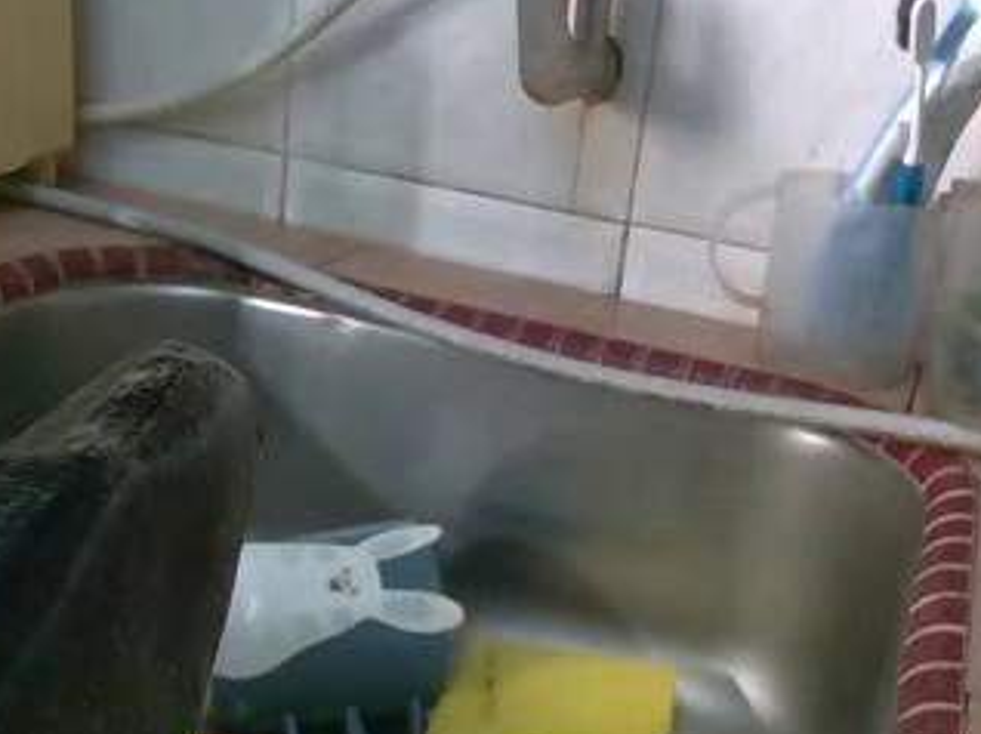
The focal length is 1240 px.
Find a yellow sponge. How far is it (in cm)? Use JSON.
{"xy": [522, 698], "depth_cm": 51.4}
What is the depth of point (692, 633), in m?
0.548
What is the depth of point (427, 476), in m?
0.574
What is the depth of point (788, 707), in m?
0.509
